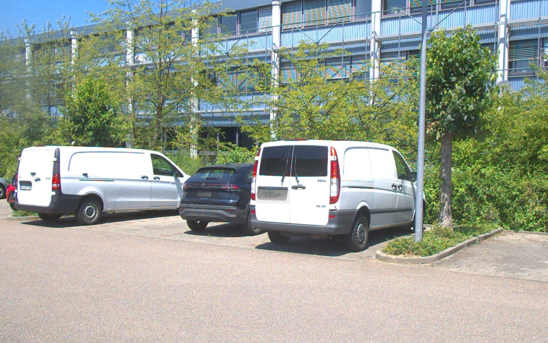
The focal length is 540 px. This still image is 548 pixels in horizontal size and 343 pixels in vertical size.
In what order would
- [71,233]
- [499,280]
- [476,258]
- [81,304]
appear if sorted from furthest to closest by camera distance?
[71,233], [476,258], [499,280], [81,304]

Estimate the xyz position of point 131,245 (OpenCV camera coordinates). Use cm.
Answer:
(-271, 134, 1035)

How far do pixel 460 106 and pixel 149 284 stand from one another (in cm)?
602

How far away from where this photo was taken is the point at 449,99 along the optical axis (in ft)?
30.5

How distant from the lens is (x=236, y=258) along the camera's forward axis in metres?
8.93

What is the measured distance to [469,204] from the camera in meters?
12.9

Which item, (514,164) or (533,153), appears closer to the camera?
(533,153)

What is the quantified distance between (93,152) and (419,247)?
8.83 metres

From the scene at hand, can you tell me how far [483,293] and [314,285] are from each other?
81.2 inches

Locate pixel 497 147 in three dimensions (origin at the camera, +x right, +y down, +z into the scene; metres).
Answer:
(5.79, -0.61, 13.82)

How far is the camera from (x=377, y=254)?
353 inches

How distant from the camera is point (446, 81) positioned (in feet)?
33.1

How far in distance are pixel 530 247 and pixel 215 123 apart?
24.9 m

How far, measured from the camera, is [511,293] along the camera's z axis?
6.42 m

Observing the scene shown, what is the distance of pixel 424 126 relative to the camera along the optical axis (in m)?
8.94

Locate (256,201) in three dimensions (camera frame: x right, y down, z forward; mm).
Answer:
(-306, 509, 9710)

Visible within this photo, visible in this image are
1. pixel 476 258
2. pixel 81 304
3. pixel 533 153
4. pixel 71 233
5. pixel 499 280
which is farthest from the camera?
pixel 533 153

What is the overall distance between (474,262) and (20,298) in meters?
6.42

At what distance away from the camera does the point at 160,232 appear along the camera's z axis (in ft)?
40.3

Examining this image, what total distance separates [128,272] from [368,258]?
3.75 m

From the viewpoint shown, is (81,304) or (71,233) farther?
(71,233)

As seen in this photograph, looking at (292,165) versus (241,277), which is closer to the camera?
(241,277)

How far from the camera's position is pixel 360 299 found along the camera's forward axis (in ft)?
20.3
